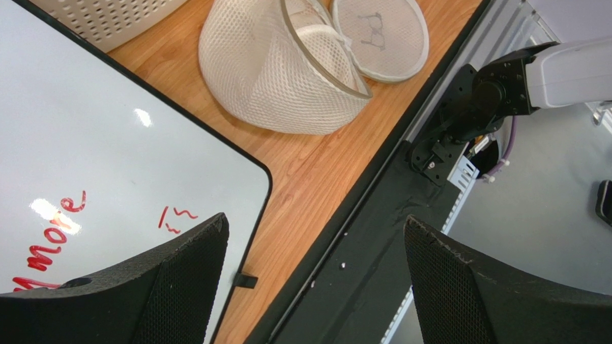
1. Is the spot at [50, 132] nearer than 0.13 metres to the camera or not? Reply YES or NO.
NO.
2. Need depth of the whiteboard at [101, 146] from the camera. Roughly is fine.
Approx. 23 centimetres.
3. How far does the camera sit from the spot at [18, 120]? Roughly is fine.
Approx. 19 centimetres.
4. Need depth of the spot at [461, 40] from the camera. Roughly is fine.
Approx. 53 centimetres.
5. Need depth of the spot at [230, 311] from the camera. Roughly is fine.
Approx. 36 centimetres.
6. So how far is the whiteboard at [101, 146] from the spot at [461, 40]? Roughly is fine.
Approx. 53 centimetres.
